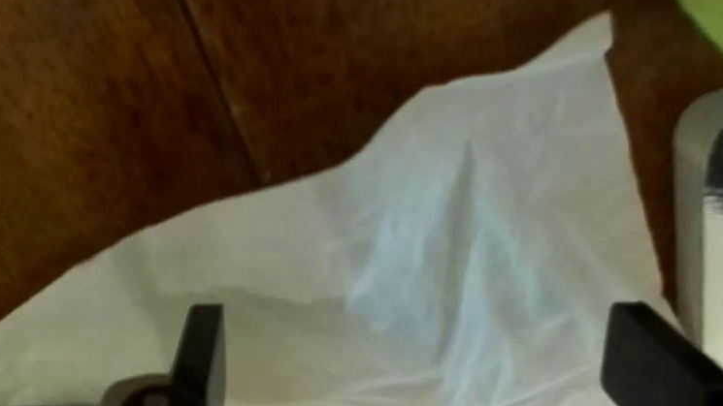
So which is further, the surface at (552, 390) or the surface at (656, 353)? Return JSON.
Answer:
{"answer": "surface at (552, 390)"}
Find the depth of the white paper towel at (514, 268). Answer in cm. Return JSON.
Answer:
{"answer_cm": 18.4}
What is the direct line distance between the white paper towel at (514, 268) and the surface at (542, 79) (cm)? Return JSON.
Answer:
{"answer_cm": 4.8}
quick check: the surface at (542, 79) or the surface at (697, 342) closer to cam? Return JSON.
Answer:
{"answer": "surface at (542, 79)"}
Estimate the distance from the camera to the surface at (109, 214). Answer in cm. Return JSON.
Answer:
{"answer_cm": 15.9}
